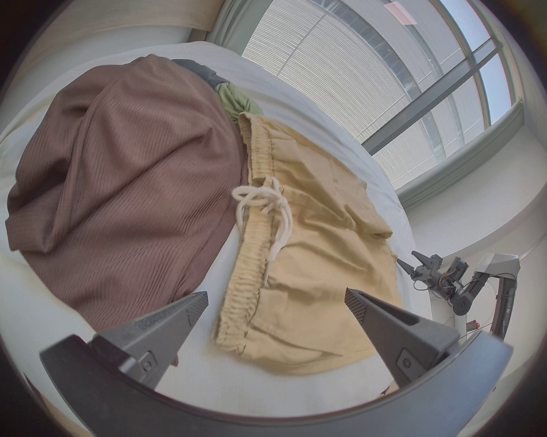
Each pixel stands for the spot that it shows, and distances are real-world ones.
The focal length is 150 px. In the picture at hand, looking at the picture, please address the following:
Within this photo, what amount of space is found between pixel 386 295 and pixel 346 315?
0.545ft

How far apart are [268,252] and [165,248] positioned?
96 millimetres

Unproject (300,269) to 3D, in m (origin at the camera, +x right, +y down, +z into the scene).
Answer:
(0.033, 0.060, 0.169)

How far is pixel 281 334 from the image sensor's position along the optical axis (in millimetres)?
129

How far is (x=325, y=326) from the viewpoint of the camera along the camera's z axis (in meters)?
0.16

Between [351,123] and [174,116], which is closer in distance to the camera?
[174,116]

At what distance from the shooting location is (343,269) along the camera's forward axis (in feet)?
0.73

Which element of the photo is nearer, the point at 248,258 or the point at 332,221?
the point at 248,258

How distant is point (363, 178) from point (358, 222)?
0.38m

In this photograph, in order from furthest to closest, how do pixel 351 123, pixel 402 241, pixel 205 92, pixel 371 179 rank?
pixel 351 123 → pixel 371 179 → pixel 402 241 → pixel 205 92

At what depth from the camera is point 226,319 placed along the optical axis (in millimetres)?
105

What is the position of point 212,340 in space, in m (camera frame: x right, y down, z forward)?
(-0.051, 0.103, 0.097)

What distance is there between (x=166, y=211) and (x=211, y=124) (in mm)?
111

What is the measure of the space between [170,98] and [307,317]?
298 millimetres

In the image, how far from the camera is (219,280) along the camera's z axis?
12.7 centimetres

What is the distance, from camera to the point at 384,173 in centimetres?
121.7

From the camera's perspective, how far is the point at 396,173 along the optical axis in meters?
1.33

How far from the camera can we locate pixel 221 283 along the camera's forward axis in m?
0.13

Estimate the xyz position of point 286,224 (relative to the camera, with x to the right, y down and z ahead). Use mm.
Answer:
(15, 6, 167)

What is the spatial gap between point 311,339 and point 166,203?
0.21m

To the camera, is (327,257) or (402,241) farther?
(402,241)

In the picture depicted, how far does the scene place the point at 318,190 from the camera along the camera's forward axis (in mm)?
203

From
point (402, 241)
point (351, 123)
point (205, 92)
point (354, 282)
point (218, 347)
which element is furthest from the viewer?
point (351, 123)
